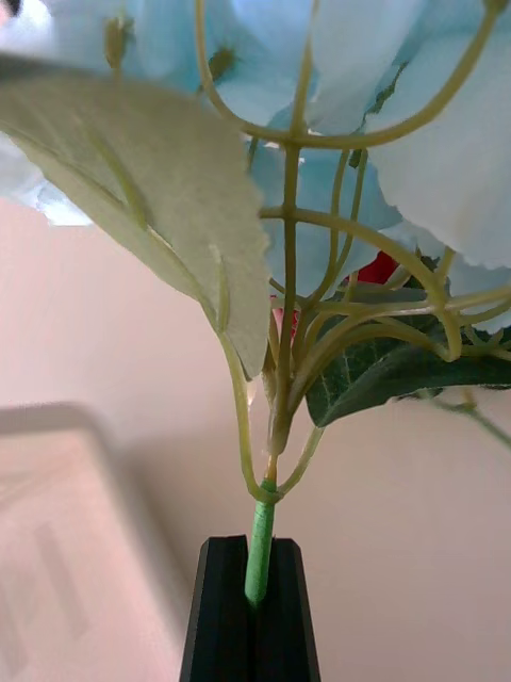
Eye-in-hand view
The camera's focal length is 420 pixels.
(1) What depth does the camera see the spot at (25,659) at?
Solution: 0.266 m
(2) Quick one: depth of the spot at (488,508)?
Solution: 0.257 m
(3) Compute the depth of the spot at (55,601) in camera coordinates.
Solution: 0.268 m
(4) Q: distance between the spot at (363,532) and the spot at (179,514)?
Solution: 0.121 m
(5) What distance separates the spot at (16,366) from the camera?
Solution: 0.314 m
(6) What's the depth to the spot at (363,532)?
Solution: 0.263 m
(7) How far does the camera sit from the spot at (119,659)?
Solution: 0.258 m
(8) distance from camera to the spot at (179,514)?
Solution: 0.279 m
